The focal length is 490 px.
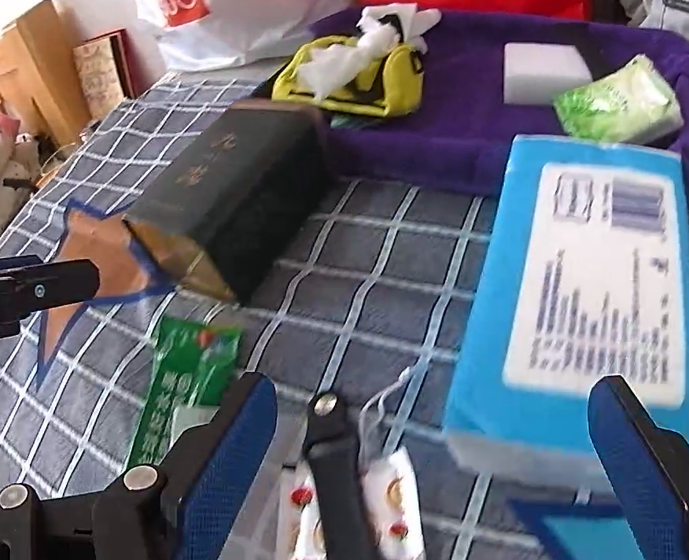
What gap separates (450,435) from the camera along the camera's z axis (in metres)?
0.155

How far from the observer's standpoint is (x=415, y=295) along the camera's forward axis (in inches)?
10.02

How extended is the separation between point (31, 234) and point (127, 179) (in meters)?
0.116

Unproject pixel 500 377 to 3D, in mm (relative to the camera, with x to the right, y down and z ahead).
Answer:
(51, 33, 154)

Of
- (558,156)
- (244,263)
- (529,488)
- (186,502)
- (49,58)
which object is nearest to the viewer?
(186,502)

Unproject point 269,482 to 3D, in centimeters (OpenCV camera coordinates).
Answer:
(-3.7, 9.3, 21.0)

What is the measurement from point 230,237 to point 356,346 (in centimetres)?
8.8

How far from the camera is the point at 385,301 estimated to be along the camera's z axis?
25.7 cm

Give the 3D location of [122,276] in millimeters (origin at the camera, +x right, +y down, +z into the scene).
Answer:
(-164, -1, 330)

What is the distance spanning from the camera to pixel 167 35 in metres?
0.486

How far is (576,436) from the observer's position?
135mm

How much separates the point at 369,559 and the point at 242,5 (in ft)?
1.526

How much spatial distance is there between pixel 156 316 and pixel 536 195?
23.5cm

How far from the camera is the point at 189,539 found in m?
0.069

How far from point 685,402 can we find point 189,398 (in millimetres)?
226

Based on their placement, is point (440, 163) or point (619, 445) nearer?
point (619, 445)

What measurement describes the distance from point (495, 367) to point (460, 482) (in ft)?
0.207

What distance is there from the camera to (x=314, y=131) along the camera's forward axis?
29.2cm

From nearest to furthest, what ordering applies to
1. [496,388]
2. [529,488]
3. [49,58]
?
[496,388] < [529,488] < [49,58]

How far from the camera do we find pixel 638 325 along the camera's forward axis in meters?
0.149

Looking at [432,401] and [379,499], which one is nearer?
[379,499]

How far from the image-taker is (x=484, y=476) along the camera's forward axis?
18.5 cm

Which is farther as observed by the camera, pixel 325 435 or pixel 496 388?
pixel 325 435
